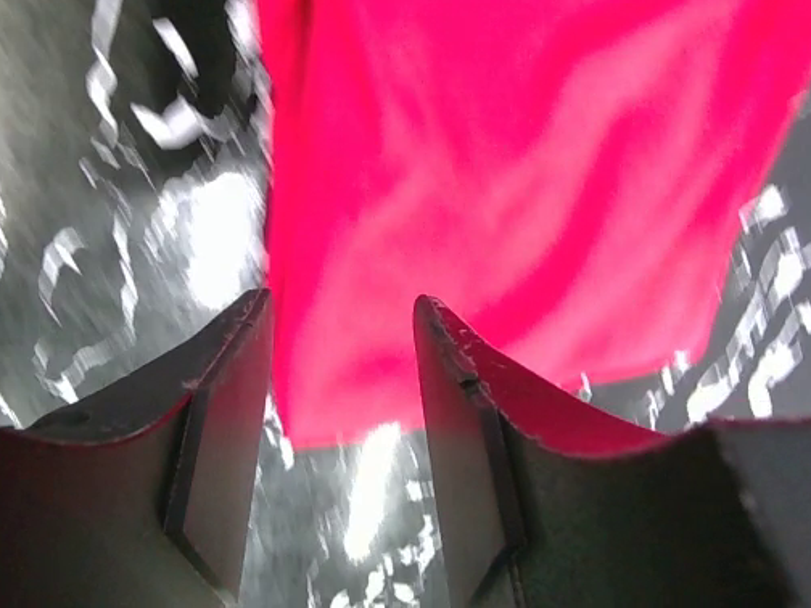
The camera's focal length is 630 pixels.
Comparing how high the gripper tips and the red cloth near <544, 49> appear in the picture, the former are lower.
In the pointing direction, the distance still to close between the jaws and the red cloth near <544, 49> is 3 in.
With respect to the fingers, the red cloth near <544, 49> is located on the right.
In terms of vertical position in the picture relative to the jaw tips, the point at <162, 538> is further down.
